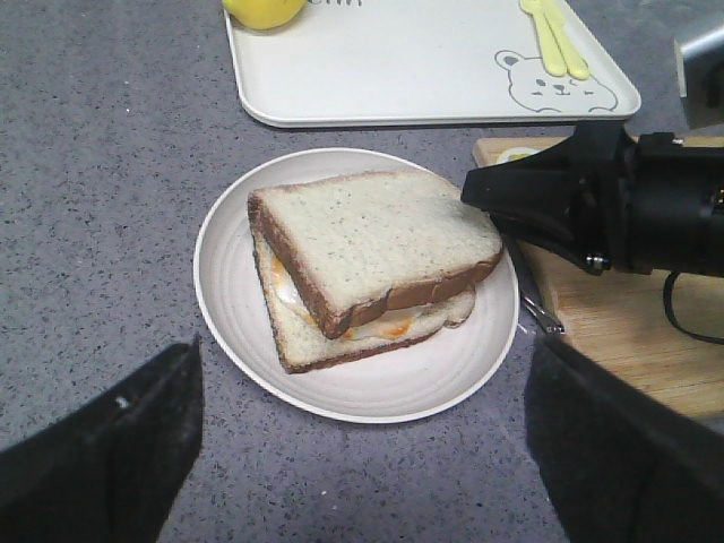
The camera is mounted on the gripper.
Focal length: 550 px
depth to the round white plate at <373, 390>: 12.2 inches
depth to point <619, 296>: 14.7 inches
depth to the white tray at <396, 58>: 20.2 inches
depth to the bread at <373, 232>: 12.6 inches
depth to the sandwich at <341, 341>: 12.2 inches
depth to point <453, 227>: 13.4 inches
